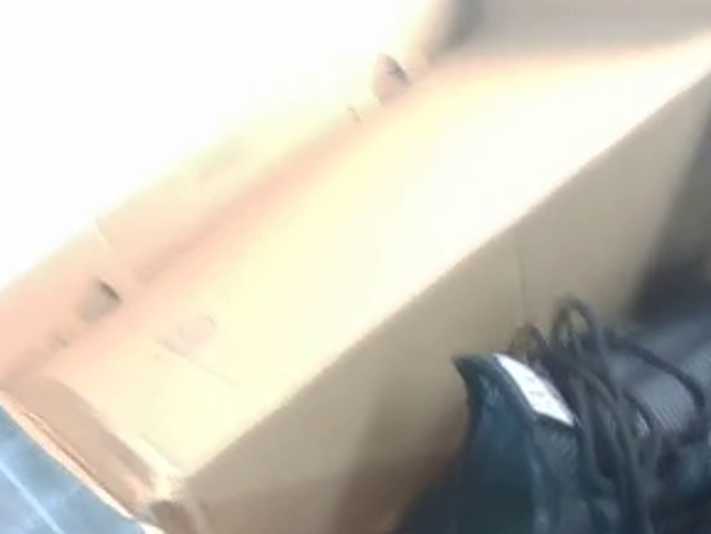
nearer to lens (the spot at (468,390) / the spot at (161,121)): spot at (468,390)
depth of the spot at (38,8) (centimeters): 61
camera depth of the spot at (559,30) (centimeters): 71
